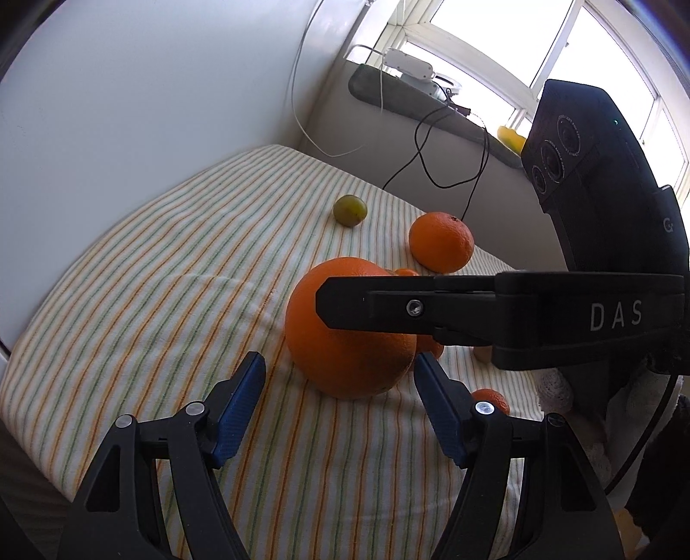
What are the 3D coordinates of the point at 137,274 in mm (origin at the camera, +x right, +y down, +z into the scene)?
(-125, -7, 128)

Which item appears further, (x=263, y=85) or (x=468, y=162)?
(x=468, y=162)

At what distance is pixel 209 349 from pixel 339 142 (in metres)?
0.523

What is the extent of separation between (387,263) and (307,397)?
158mm

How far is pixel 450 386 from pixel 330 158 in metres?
0.557

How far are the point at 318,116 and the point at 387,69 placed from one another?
211mm

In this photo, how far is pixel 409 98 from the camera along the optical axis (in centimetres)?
42.8

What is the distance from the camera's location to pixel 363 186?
36.5 cm

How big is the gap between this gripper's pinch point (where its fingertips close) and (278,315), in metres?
0.047

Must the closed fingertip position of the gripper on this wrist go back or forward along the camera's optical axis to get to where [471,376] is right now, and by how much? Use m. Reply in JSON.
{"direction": "forward", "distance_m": 0.051}

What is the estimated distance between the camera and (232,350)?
0.126 metres

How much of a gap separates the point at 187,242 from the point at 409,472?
0.660 ft

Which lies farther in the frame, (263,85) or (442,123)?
(442,123)

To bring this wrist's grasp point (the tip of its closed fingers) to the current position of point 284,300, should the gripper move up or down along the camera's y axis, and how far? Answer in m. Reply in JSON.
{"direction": "up", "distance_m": 0.025}

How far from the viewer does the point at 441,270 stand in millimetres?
264

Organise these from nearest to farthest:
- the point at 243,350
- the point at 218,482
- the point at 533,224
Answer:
the point at 218,482 → the point at 243,350 → the point at 533,224

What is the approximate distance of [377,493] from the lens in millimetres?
99

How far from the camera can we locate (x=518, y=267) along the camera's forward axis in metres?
0.611

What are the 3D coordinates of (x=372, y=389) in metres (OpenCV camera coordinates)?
(0.014, 0.046, 0.109)

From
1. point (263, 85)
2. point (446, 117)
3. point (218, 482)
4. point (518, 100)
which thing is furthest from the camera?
point (518, 100)

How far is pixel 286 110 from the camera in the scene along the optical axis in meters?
0.356

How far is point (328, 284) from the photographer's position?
0.095 m

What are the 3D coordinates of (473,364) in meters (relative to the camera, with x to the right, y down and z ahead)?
(0.109, 0.065, 0.192)

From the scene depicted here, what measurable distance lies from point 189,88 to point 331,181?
22.1 cm

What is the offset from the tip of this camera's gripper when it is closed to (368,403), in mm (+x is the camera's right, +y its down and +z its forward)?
(16, 30, 5)

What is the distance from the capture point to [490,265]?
0.375m

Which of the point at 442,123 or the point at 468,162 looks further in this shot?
the point at 468,162
